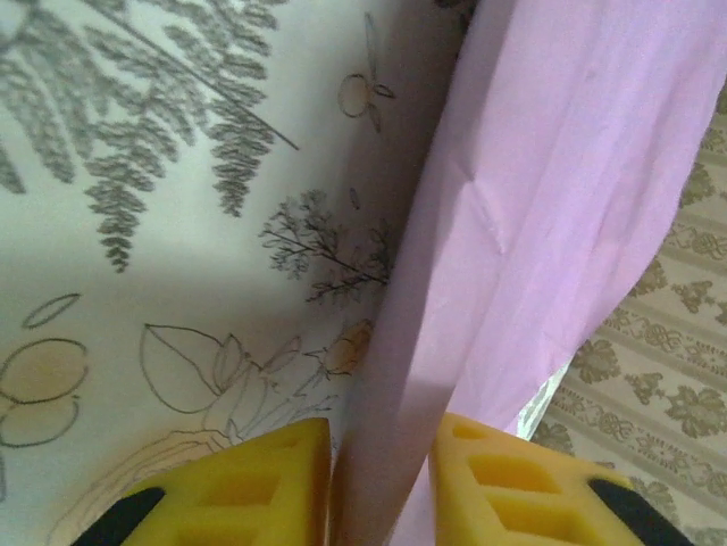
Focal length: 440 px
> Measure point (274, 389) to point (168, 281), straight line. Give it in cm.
around 4.3 centimetres
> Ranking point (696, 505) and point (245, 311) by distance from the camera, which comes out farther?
point (696, 505)
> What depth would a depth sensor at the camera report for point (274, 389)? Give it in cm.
around 10.1 centimetres
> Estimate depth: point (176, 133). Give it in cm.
around 6.0 centimetres
